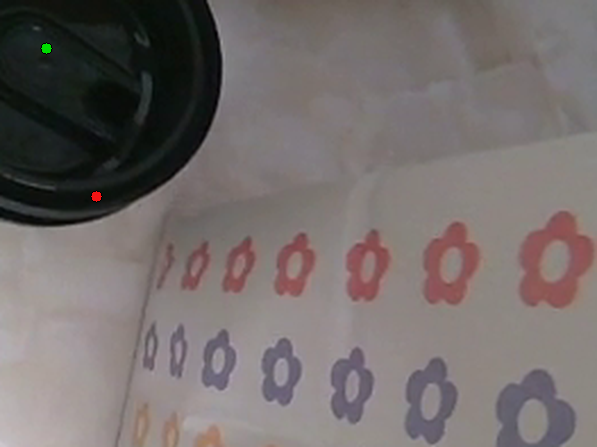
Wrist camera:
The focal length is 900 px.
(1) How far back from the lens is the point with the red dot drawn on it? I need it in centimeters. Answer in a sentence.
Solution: The depth at the point with the red dot drawn on it is 22.8 centimetres.
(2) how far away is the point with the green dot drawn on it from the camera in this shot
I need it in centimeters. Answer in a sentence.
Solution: The point with the green dot drawn on it is at a depth of 23.3 centimetres.
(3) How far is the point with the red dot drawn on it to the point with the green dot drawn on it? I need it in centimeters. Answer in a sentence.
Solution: From the point with the red dot drawn on it to the point with the green dot drawn on it it is 4.2 centimetres.
